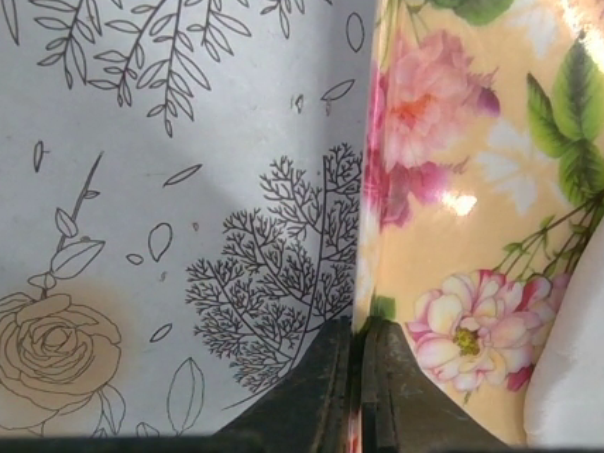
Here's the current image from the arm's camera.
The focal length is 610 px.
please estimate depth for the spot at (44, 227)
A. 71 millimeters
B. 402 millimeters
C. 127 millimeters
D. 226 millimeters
C
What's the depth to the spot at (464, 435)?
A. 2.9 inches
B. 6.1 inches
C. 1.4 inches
A
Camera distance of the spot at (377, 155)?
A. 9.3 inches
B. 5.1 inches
B
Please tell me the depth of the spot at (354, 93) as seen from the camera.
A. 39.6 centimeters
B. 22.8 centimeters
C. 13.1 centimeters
C
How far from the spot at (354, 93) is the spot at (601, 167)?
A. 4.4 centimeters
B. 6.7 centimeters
B
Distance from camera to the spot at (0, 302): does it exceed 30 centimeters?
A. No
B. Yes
A
